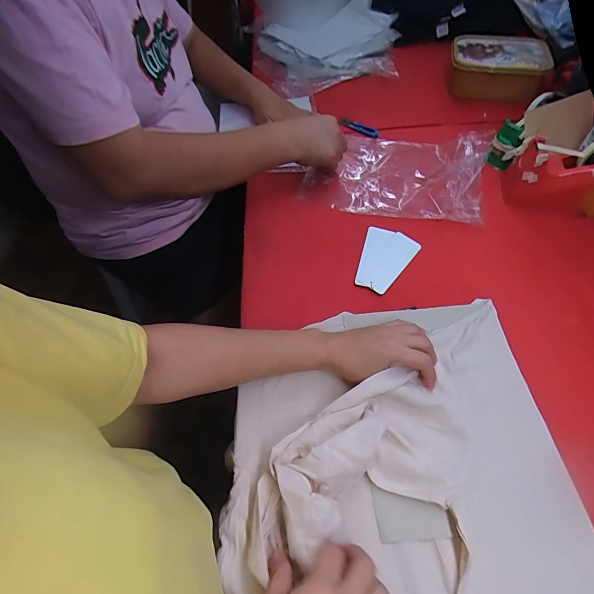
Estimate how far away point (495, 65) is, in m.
0.747
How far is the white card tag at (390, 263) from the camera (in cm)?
52.5
